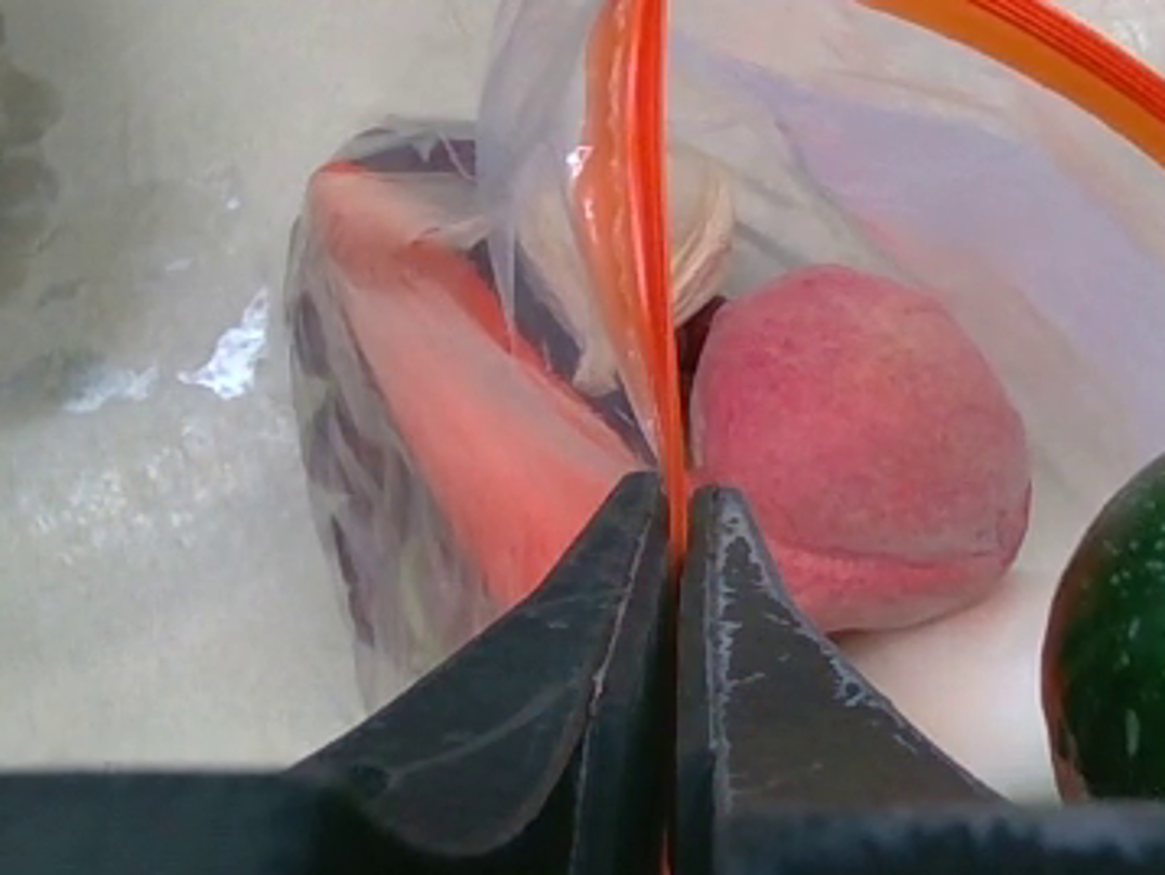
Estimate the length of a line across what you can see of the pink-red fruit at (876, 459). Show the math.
Actual span ≈ 7.5 cm
Edge pixels: (745, 294), (985, 597)
Apparent span = sqrt((985 - 745)^2 + (597 - 294)^2) = 387 px
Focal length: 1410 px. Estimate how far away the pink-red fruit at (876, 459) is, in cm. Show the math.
Depth = focal length * actual span / apparent span = 1410 * 7.5 / 387 = 27.3 cm
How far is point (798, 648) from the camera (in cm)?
9.6
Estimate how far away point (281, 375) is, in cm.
36.3
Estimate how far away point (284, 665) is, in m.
0.36
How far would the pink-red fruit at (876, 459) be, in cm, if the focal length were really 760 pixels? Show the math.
Depth = focal length * actual span / apparent span = 760 * 7.5 / 387 = 14.7 cm
